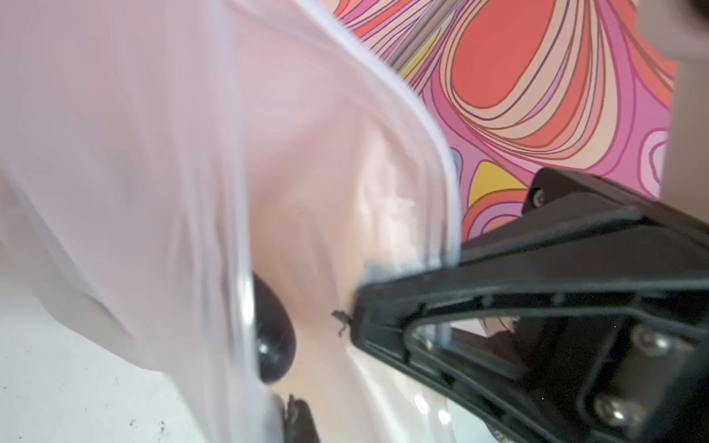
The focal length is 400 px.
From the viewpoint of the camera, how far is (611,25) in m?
0.677

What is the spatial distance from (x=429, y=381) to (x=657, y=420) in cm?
5.5

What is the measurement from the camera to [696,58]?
12.1 centimetres

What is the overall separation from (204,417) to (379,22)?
83.7 cm

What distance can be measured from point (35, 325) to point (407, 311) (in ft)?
1.330

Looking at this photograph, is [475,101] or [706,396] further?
[475,101]

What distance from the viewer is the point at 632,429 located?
12.2cm

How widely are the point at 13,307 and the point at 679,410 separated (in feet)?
1.529

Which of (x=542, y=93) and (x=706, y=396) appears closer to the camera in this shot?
(x=706, y=396)

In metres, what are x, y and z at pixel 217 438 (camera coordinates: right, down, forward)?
(-0.029, 0.041, 0.080)

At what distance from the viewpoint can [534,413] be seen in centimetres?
12.4

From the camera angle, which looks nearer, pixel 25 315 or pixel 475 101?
pixel 25 315

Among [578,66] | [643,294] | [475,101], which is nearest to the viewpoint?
[643,294]

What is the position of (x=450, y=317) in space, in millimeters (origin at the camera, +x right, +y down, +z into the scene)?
(23, 23, 112)

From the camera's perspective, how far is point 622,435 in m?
0.123

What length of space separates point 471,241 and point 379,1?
2.446 ft

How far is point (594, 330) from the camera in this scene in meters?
0.124

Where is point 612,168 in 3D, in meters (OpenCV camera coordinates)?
(0.392, -0.082, 0.706)

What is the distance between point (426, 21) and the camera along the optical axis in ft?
2.808

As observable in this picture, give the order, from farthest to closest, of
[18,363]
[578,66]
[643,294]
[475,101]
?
[475,101] > [578,66] > [18,363] > [643,294]

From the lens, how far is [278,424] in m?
0.083

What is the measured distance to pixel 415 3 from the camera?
0.811 meters

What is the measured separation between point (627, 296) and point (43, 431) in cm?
42.7
